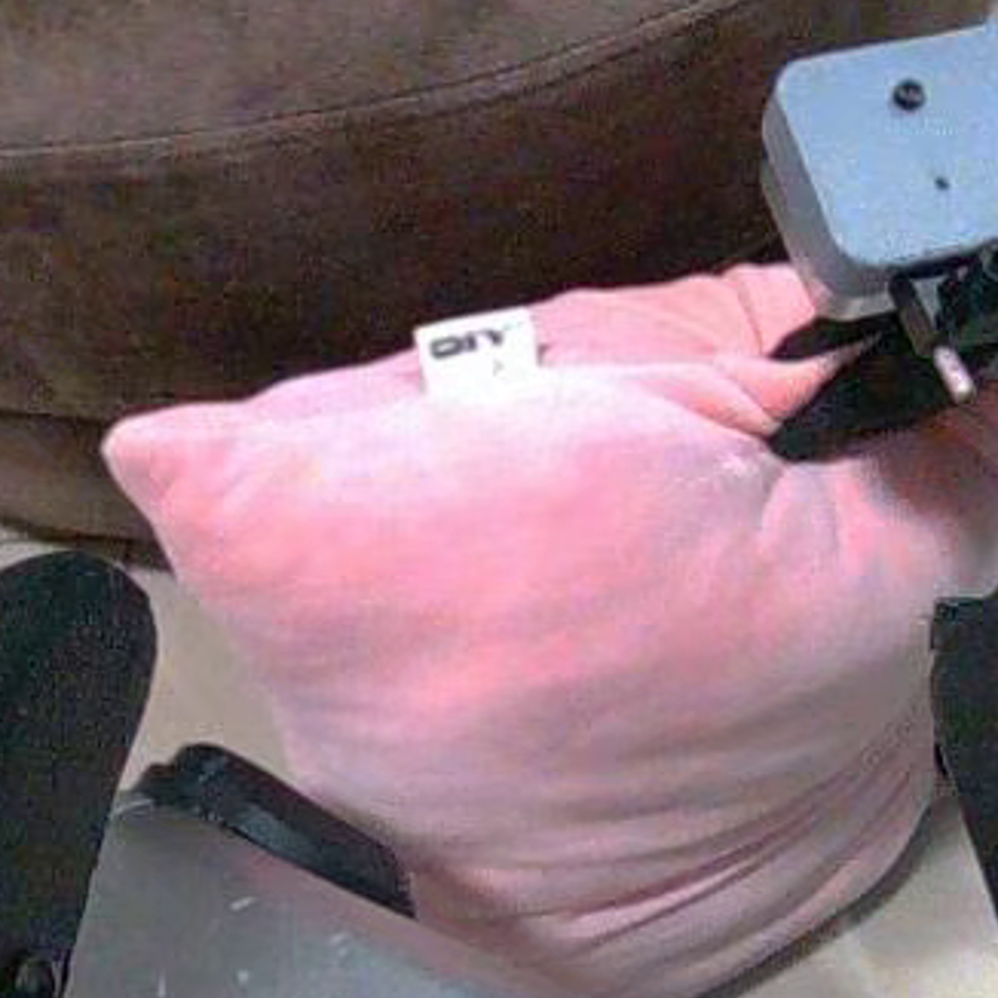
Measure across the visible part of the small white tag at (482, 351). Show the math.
Physical size ≈ 2.9 cm
Opposite edges: (423, 363), (534, 341)
Size in pixels = √((534 − 423)² + (363 − 341)²) = 113 px
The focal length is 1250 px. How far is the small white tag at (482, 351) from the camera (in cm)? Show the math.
Distance = focal length × physical size ÷ size in pixels = 1250 × 2.9 ÷ 113 = 32.1 cm
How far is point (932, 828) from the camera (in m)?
0.576
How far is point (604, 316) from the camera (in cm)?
34.2
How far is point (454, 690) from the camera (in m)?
0.352
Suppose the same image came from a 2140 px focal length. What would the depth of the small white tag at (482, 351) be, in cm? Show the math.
Distance = focal length × physical size ÷ size in pixels = 2140 × 2.9 ÷ 113 = 54.9 cm
